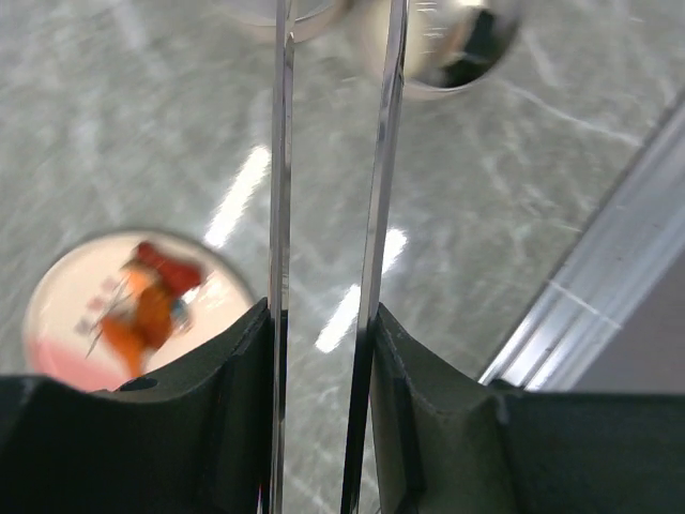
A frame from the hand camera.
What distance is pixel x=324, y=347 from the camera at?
15.9 inches
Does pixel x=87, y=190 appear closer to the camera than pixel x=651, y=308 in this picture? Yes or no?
yes
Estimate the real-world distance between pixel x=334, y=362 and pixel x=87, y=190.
10.6 inches
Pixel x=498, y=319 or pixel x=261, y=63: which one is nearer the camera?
pixel x=261, y=63
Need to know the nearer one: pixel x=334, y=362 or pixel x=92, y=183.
pixel x=92, y=183
